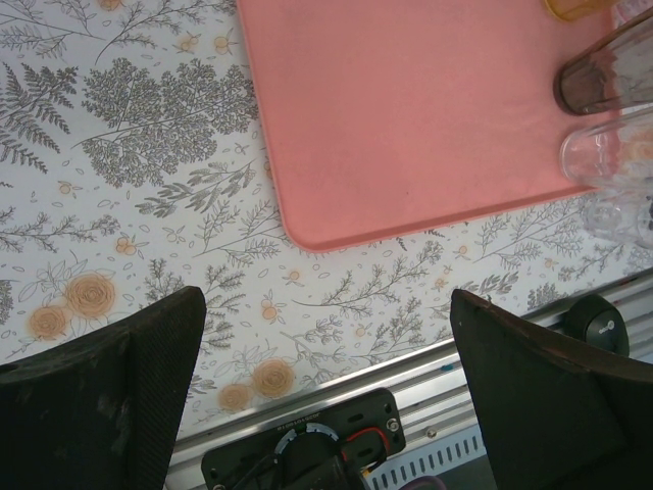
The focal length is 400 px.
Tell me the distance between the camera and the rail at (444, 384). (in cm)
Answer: Maybe 42.9 centimeters.
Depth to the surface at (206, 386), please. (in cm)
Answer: The depth is 37.7 centimeters.
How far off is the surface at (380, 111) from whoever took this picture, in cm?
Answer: Around 37.9 centimeters.
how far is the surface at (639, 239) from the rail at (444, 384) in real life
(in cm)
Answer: They're about 25.9 centimeters apart.
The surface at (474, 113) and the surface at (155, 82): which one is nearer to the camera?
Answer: The surface at (155, 82) is closer.
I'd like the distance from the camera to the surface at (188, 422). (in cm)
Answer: Looks like 37.7 centimeters.
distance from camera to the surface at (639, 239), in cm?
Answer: Somewhere near 42.2 centimeters.
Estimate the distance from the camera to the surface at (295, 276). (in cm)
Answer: Its depth is about 38.3 centimeters.
